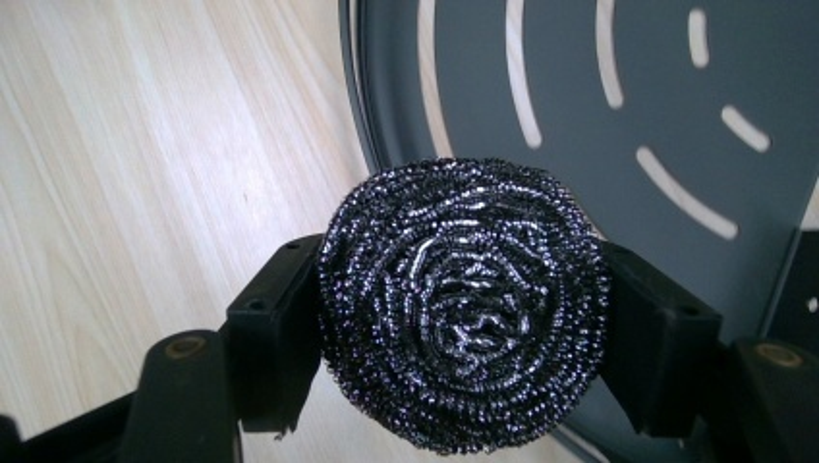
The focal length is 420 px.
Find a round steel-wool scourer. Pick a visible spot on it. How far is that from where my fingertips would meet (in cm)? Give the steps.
Where the fingertips would meet: pixel (442, 255), depth ≈ 11.2 cm
Round steel-wool scourer: pixel (464, 274), depth ≈ 6.5 cm
Ahead = object depth − fingertip depth = 6.5 − 11.2 = -4.7 cm
Right of the fingertips ≈ 0.0 cm
Down from the fingertips ≈ 0.0 cm
Total distance = √(ahead² + right² + down²) = √((-4.7)² + 0.0² + 0.0²) = 4.7 cm
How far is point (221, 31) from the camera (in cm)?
20.2
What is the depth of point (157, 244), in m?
0.203
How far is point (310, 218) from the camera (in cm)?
19.8
